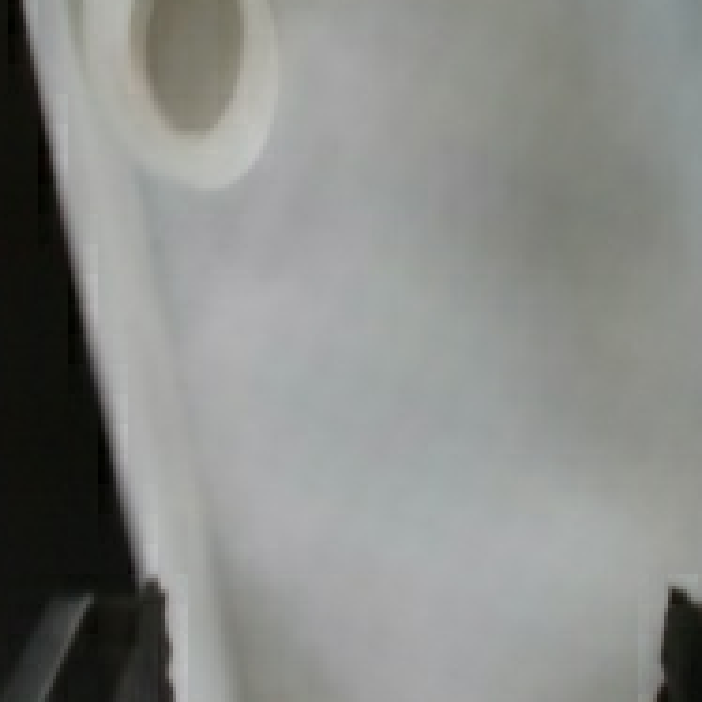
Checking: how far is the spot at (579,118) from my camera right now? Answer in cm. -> 13.4 centimetres
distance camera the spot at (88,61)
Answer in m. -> 0.113 metres
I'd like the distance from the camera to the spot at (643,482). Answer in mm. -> 141 millimetres
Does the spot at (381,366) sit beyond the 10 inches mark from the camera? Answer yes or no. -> no
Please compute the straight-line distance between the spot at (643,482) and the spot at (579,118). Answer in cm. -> 5.2 centimetres
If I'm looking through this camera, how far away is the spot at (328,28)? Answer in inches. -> 5.2 inches
